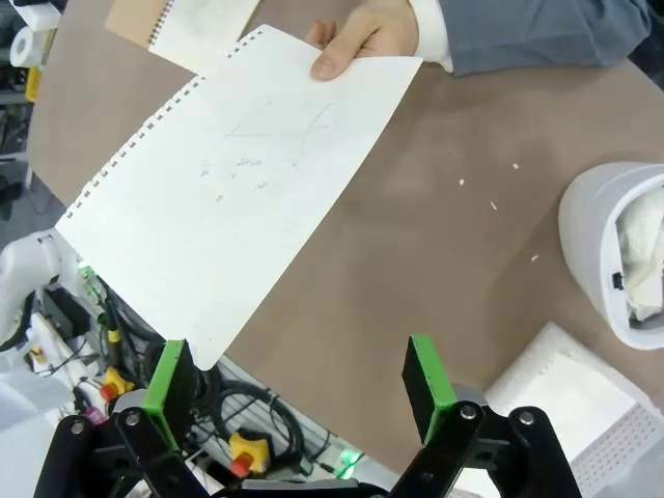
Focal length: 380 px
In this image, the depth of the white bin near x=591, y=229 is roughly 231 millimeters.
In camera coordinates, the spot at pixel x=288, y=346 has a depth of 479 millimeters.
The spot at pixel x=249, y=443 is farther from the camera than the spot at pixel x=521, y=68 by 410 millimeters.
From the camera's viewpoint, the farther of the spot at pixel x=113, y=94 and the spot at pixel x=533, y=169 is the spot at pixel x=113, y=94.
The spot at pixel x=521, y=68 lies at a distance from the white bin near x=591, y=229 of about 179 millimeters.
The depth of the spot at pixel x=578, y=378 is 340 millimeters.
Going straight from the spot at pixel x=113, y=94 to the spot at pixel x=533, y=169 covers 571 millimeters.
